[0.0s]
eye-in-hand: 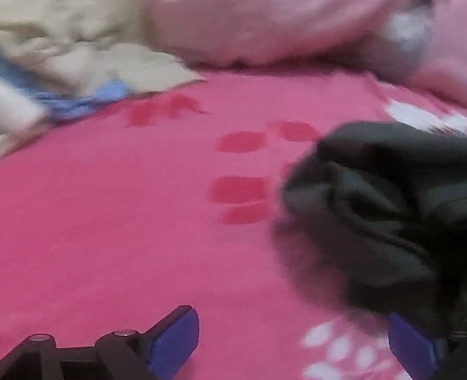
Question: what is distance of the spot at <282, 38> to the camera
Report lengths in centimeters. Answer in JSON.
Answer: {"value_cm": 54.3}

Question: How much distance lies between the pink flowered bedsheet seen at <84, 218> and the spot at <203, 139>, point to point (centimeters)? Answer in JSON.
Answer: {"value_cm": 15.6}

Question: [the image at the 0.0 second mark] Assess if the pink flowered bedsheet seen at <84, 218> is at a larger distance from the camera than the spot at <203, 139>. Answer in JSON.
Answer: {"value": false}

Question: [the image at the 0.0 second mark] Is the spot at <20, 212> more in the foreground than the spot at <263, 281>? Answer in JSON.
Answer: {"value": false}

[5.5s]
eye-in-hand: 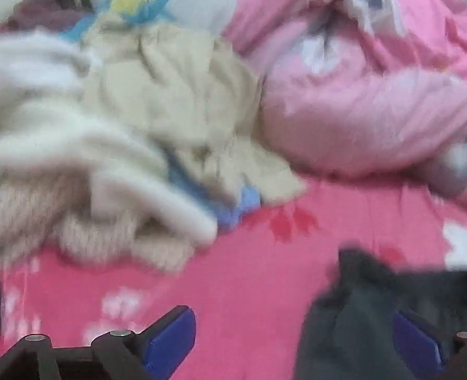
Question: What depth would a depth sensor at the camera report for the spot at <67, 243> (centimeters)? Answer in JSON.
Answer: {"value_cm": 42.6}

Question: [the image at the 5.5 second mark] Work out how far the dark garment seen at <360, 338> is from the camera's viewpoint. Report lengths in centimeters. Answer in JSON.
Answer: {"value_cm": 38.2}

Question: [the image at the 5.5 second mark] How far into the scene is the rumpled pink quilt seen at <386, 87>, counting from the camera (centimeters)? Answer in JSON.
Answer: {"value_cm": 68.5}

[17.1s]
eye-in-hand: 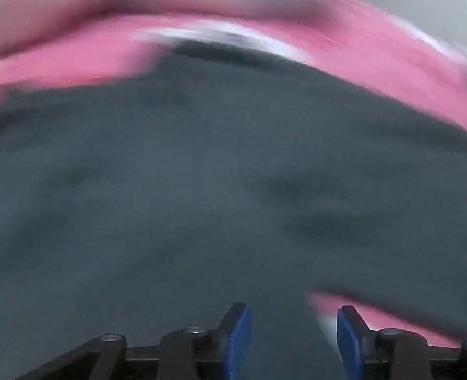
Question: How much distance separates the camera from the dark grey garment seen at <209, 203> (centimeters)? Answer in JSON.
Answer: {"value_cm": 29.4}

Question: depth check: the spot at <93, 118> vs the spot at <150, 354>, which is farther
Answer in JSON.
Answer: {"value": "spot at <93, 118>"}

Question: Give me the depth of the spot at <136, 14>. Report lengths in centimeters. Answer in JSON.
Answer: {"value_cm": 71.5}

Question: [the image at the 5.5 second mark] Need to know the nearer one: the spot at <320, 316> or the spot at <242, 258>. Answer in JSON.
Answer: {"value": "spot at <320, 316>"}

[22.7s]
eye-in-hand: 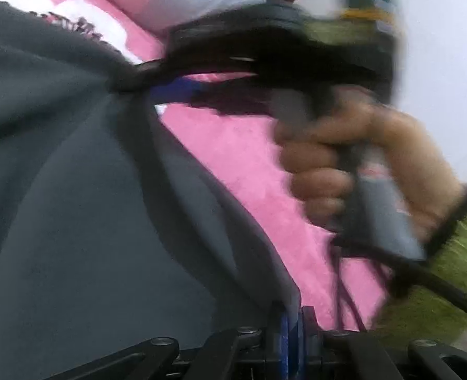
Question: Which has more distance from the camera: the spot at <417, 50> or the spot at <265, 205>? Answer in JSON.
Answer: {"value": "spot at <417, 50>"}

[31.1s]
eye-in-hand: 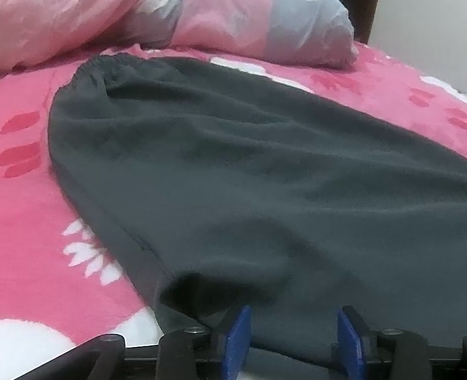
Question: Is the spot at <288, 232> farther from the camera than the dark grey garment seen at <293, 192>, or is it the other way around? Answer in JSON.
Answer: {"value": "dark grey garment seen at <293, 192>"}

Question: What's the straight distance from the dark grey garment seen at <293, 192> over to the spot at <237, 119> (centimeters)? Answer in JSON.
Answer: {"value_cm": 12.2}

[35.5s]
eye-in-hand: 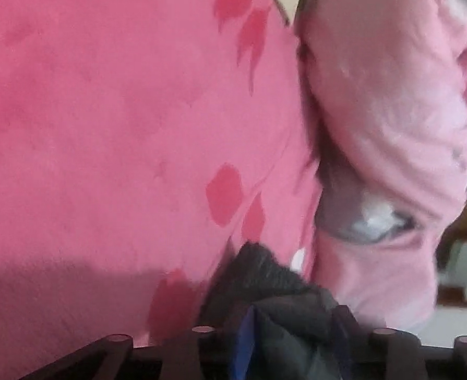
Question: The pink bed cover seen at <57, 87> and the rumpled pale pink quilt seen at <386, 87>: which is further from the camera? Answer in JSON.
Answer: {"value": "rumpled pale pink quilt"}

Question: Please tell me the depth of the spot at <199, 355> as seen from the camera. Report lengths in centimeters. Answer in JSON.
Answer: {"value_cm": 8.9}

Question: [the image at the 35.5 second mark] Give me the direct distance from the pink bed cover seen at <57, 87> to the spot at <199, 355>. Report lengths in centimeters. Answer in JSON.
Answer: {"value_cm": 8.0}

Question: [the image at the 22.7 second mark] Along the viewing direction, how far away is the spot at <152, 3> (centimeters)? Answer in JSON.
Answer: {"value_cm": 45.8}

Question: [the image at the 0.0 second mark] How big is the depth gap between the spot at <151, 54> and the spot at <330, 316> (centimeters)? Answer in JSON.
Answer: {"value_cm": 38.3}

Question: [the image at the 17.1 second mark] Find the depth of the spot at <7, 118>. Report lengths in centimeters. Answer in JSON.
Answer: {"value_cm": 39.4}

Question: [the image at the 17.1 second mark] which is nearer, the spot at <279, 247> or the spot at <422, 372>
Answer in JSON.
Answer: {"value": "spot at <422, 372>"}

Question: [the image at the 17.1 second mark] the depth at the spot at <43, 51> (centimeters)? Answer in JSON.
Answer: {"value_cm": 62.0}

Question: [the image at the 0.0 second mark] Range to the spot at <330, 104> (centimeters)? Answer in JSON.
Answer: {"value_cm": 47.8}

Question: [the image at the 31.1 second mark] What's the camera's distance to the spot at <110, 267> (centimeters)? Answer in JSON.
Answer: {"value_cm": 20.4}

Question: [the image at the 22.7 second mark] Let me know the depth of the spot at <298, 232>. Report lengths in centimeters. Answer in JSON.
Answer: {"value_cm": 39.9}

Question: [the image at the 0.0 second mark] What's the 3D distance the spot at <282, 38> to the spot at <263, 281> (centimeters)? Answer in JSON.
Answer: {"value_cm": 43.8}

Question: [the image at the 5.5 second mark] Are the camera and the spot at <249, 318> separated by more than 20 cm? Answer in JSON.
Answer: {"value": true}

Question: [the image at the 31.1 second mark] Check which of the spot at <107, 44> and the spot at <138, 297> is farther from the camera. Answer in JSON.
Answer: {"value": "spot at <107, 44>"}

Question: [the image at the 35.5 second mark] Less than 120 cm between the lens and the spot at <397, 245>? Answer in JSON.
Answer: {"value": true}

